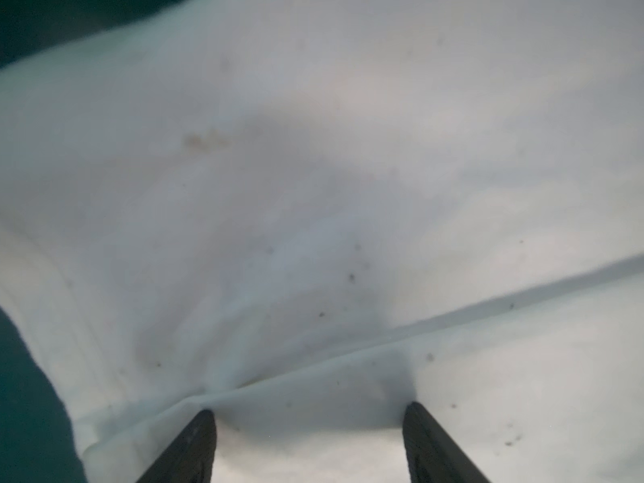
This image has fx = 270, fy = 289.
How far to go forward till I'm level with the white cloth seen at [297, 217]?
The white cloth seen at [297, 217] is 17 mm ahead.

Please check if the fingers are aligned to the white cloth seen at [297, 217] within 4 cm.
no

